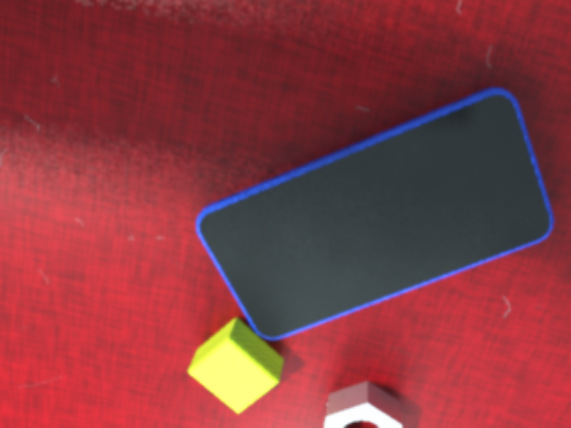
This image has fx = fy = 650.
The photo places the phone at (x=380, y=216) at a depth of 11.5 inches.
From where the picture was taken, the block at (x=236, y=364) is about 12.3 inches away.
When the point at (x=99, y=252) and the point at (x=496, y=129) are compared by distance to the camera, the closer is the point at (x=496, y=129).
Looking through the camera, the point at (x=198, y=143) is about 11.9 inches away.
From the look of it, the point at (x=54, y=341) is 13.7 inches from the camera.
